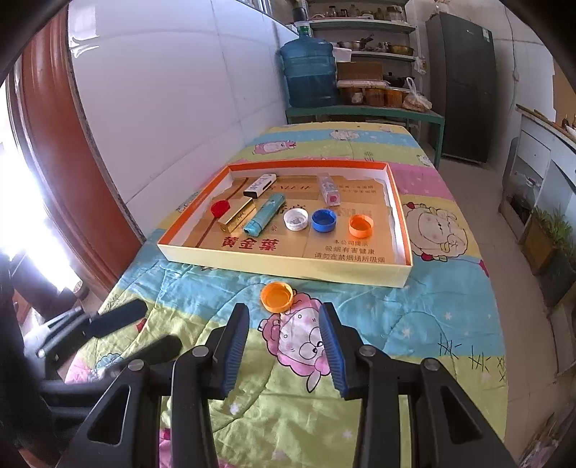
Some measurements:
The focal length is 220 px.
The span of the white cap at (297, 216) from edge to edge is 3.1 centimetres.
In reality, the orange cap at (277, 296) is 3.2 centimetres wide.
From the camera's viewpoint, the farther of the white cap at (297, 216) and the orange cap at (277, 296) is the white cap.
